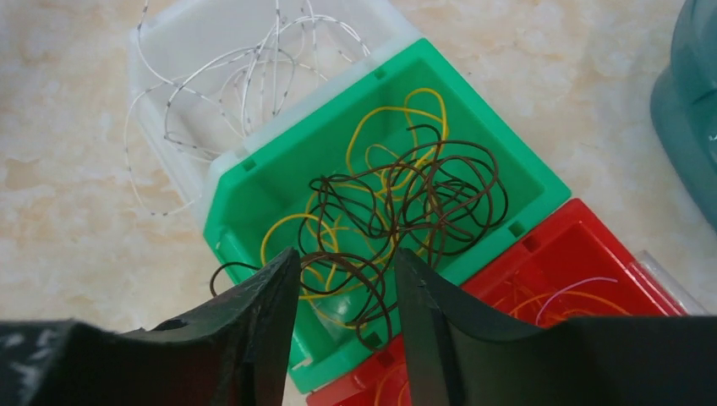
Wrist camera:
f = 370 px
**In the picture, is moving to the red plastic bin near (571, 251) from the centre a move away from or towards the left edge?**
away from

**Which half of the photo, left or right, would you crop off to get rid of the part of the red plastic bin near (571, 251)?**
right

